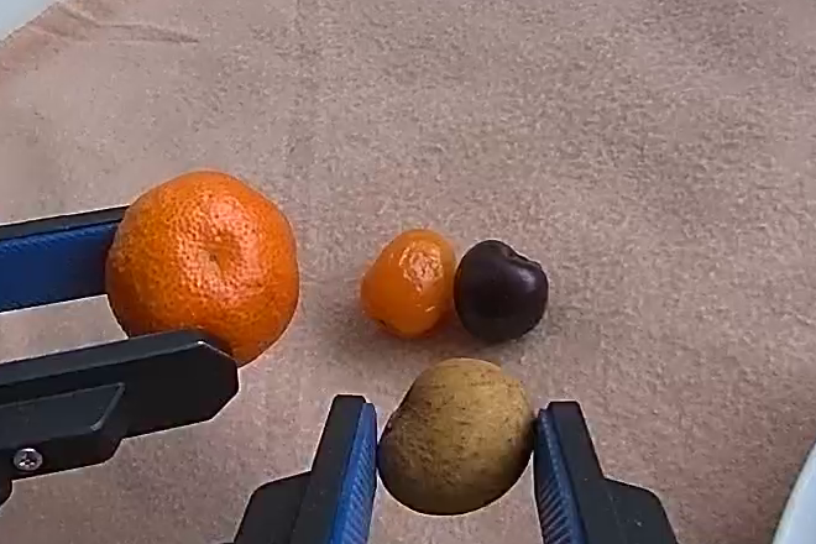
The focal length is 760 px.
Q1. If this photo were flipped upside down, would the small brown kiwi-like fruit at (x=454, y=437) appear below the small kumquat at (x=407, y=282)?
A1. no

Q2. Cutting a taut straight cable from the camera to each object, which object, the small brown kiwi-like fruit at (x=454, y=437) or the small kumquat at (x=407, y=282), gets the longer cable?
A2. the small kumquat

